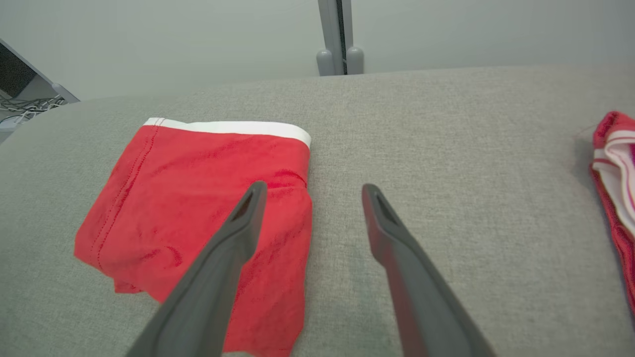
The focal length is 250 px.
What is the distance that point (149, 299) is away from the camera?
18.8 centimetres

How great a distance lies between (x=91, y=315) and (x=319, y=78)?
13.36 inches

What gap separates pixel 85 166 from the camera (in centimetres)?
29.9

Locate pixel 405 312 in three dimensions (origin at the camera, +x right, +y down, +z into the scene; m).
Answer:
(0.024, 0.037, 0.065)

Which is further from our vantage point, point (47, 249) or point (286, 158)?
point (47, 249)

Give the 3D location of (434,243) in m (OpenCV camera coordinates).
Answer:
(0.085, 0.049, 0.174)

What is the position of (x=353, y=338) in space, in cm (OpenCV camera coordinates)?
(2.4, 10.3, 15.2)

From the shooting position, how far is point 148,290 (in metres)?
0.148

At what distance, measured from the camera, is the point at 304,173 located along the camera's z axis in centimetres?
19.6

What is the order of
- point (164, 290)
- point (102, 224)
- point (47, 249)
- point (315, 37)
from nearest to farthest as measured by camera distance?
point (164, 290) → point (102, 224) → point (47, 249) → point (315, 37)

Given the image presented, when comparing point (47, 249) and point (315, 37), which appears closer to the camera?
point (47, 249)

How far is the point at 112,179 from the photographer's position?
18.9 centimetres

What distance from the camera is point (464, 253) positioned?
168 mm

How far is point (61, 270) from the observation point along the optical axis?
8.54 inches

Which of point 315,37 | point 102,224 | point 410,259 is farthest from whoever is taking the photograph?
point 315,37

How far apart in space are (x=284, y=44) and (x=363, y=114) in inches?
15.77

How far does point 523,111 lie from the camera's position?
231mm

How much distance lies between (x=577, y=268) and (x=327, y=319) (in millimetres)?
168

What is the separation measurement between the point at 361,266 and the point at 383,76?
0.233 metres

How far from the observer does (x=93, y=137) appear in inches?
13.38

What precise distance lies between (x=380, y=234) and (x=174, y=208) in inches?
5.99

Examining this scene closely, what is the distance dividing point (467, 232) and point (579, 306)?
0.075 m

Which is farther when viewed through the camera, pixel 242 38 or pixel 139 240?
pixel 242 38
